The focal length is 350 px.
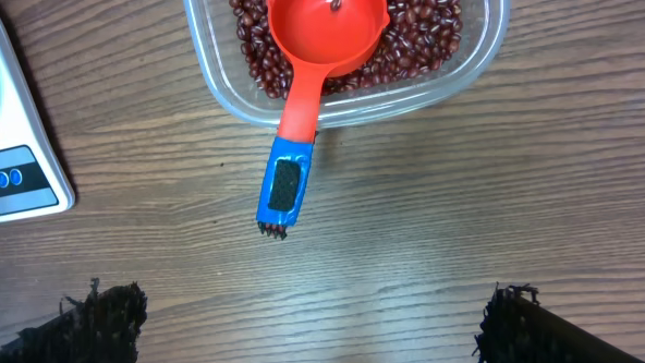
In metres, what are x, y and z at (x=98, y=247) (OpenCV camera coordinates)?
(-0.209, 0.062, 0.325)

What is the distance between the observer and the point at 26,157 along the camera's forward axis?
285 millimetres

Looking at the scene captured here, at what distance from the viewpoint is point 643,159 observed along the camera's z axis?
242mm

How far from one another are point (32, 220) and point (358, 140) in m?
0.315

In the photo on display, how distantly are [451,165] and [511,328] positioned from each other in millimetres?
189

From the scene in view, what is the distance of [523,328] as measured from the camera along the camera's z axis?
0.080 meters

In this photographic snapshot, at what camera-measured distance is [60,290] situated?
0.346 m

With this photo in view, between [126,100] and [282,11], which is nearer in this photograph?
[282,11]

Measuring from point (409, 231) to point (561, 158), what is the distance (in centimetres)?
11.9

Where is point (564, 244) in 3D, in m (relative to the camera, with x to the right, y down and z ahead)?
(0.181, 0.047, 0.265)

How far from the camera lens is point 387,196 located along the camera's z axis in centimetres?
27.4

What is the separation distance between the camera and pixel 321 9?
198 millimetres

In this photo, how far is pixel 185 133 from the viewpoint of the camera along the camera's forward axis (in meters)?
0.283

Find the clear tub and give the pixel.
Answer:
(483, 48)

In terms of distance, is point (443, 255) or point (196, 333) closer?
point (443, 255)

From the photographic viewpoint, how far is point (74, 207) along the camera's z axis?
12.48 inches

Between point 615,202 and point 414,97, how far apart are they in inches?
7.22

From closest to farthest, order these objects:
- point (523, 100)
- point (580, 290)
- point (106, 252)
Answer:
point (523, 100)
point (580, 290)
point (106, 252)

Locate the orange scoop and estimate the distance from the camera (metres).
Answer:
(326, 26), 0.197 metres
